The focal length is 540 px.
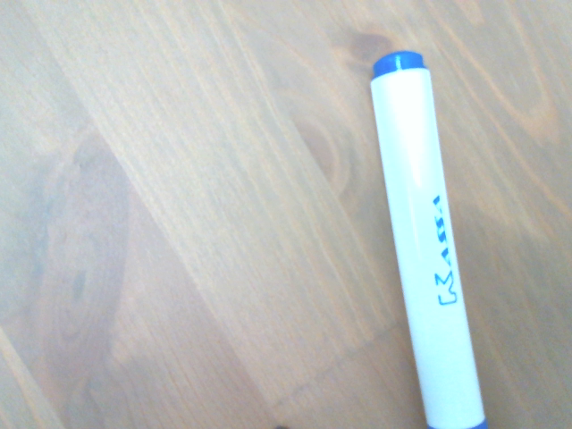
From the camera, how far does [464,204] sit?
5.90 inches

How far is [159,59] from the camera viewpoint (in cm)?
14.2

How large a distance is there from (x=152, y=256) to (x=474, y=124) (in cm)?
9.4

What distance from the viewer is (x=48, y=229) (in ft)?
0.45

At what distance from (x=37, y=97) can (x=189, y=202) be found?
4.6 cm

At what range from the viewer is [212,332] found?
0.14 metres

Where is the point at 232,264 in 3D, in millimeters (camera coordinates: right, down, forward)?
(-14, 15, 143)

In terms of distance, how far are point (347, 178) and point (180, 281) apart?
0.05m

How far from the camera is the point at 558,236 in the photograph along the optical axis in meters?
0.15

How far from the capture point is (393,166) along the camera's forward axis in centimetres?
13.9

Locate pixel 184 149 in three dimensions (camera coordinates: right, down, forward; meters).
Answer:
(-0.027, -0.016, 0.142)

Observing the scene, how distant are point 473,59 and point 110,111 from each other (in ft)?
0.32

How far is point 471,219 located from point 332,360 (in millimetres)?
54

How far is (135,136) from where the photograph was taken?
0.14 metres

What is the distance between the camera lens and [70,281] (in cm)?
13.8

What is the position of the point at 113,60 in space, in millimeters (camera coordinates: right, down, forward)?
(-45, -39, 141)

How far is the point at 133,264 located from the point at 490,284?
0.315 feet

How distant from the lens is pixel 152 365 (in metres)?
0.14
